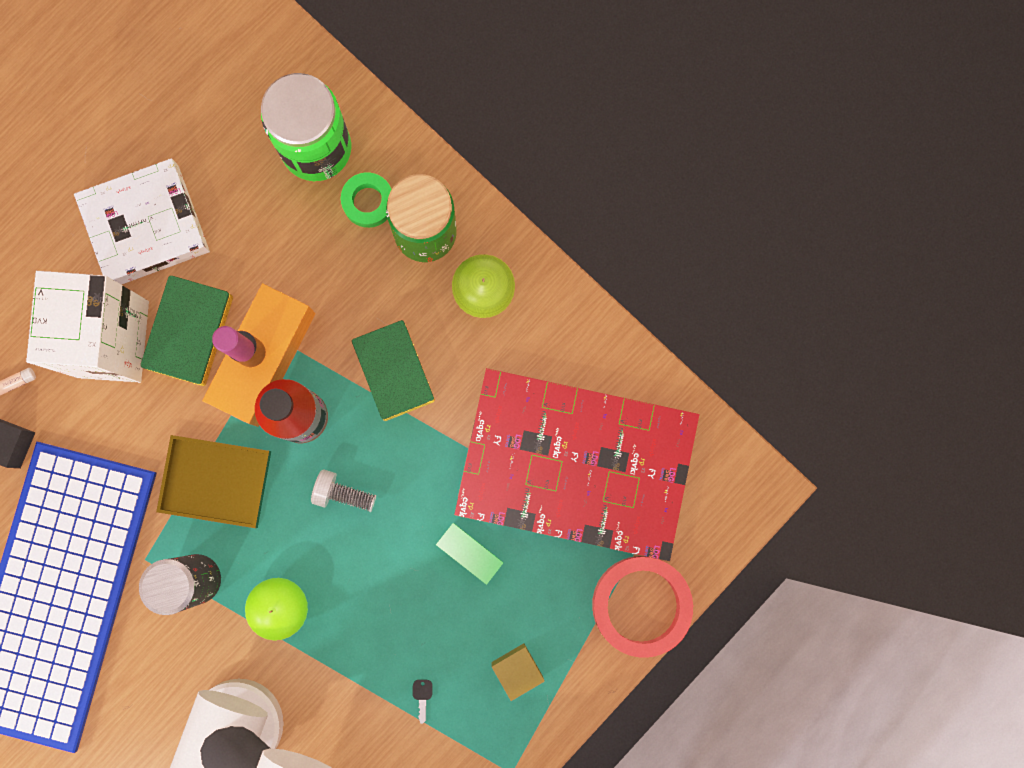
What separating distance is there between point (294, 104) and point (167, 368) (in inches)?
12.29

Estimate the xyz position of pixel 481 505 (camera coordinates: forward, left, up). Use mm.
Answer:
(1347, 32, -129)

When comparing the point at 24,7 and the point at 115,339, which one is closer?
the point at 115,339

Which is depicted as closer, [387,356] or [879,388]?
[387,356]

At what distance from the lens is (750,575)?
88.35 inches

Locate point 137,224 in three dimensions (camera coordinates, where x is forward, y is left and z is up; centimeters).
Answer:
(135.6, 39.9, 17.0)

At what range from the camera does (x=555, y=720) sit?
1.347m

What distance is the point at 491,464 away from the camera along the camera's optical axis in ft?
4.432

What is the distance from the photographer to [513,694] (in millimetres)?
1308

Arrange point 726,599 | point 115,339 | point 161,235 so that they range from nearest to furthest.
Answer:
point 115,339
point 161,235
point 726,599

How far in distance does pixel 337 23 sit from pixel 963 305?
1.245 metres

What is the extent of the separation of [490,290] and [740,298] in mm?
1057

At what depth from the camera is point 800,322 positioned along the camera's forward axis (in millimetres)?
2288

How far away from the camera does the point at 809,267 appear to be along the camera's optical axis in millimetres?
2298

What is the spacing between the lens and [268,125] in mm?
1256

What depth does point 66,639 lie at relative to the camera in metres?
1.328

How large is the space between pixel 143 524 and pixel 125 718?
8.00 inches
